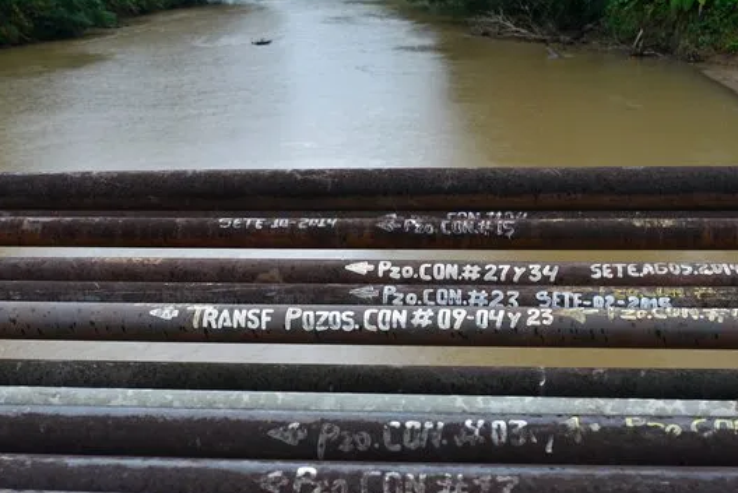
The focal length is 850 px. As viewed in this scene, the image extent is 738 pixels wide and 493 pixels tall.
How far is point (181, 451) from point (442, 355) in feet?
10.1

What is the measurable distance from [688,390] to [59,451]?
3.58 feet

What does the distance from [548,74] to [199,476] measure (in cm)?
1301

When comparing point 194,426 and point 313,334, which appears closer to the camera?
point 194,426

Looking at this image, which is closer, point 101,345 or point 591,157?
point 101,345

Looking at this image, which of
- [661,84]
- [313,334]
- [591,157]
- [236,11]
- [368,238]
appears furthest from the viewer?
[236,11]

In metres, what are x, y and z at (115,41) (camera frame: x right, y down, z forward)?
(-5.91, -4.79, 20.12)

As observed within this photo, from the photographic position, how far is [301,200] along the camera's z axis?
216cm

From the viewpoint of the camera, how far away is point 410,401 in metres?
1.42

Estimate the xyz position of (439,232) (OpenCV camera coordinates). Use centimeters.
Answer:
(17, -3, 205)

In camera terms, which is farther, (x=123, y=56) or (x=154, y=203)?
(x=123, y=56)

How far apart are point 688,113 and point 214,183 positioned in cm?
928

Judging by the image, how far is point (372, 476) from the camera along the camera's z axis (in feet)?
3.94

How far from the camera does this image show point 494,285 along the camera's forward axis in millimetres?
1932

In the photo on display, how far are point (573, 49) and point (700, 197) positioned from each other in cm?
1457

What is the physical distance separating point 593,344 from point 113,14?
24234 mm

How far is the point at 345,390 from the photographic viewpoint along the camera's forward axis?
5.34 feet

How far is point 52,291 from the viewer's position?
1.99 m

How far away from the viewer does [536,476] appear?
1.18 m

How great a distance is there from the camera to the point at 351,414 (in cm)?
137

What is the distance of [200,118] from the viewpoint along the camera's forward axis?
36.3 ft

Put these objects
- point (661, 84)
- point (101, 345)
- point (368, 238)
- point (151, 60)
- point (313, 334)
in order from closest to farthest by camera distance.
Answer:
1. point (313, 334)
2. point (368, 238)
3. point (101, 345)
4. point (661, 84)
5. point (151, 60)

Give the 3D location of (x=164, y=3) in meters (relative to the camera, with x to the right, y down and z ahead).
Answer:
(-6.70, -7.97, 28.20)
